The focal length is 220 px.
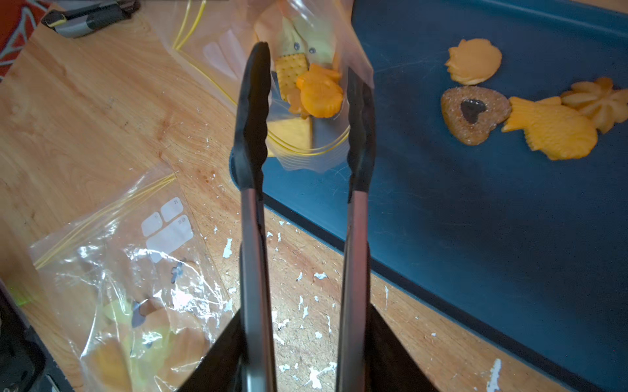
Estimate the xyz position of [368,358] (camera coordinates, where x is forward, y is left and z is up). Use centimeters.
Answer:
(7.1, -2.0, -5.1)

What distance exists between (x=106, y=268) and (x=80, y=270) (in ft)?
0.129

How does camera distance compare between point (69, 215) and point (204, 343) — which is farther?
point (69, 215)

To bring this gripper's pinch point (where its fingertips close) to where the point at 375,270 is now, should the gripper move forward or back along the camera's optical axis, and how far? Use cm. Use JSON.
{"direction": "forward", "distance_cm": 10.3}

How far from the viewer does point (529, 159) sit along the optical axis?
0.186 metres

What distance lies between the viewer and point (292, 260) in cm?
22.1

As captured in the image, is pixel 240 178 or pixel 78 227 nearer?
pixel 240 178

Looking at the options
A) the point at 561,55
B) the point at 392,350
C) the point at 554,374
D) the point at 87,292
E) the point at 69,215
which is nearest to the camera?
the point at 392,350

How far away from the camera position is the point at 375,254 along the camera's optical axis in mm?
203

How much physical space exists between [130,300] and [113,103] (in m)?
0.241

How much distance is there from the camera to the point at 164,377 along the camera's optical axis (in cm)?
21.2

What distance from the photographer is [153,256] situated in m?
0.253

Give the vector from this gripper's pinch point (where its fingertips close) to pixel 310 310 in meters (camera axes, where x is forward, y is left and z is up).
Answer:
(0.116, -0.003, -0.056)

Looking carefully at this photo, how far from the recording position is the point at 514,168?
0.615ft

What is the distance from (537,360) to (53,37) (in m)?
0.695

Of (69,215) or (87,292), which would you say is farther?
(69,215)

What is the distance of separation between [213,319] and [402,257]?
198 mm

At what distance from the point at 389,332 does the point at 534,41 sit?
0.274 m

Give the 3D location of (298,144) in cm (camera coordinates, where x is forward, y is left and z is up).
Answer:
(22.2, 0.9, 4.4)

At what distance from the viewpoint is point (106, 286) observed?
260 millimetres

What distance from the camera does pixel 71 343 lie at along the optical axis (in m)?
0.261

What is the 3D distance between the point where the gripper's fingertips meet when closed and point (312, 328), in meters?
0.134

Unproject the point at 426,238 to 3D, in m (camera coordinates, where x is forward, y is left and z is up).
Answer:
(0.195, -0.106, -0.039)

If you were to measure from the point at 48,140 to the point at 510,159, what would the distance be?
0.562 m

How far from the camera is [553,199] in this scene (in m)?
0.179

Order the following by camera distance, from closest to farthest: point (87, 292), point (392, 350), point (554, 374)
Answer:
point (392, 350) < point (554, 374) < point (87, 292)

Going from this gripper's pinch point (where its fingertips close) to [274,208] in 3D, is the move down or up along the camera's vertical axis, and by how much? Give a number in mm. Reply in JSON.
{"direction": "up", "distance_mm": 35}
